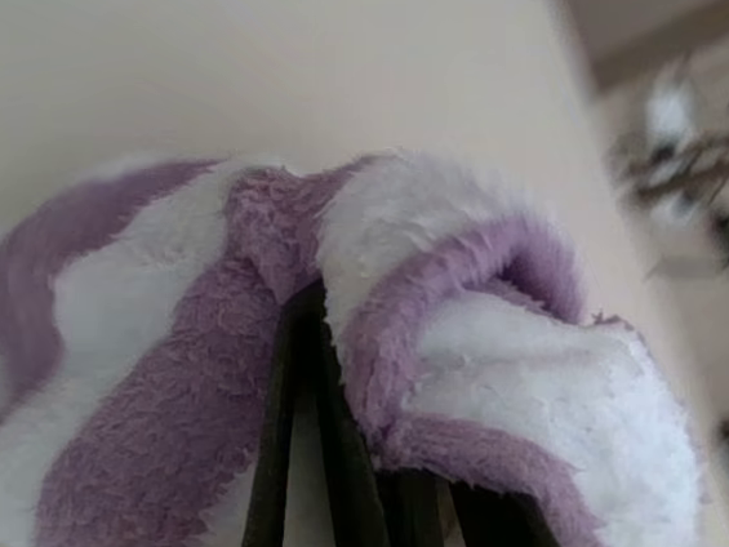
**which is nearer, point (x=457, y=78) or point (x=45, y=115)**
point (x=45, y=115)

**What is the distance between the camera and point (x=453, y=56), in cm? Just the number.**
28.7

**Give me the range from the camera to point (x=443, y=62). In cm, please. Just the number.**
28.5

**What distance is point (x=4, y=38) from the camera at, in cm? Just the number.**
22.6

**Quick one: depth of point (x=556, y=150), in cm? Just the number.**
30.2

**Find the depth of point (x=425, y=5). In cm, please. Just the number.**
28.5

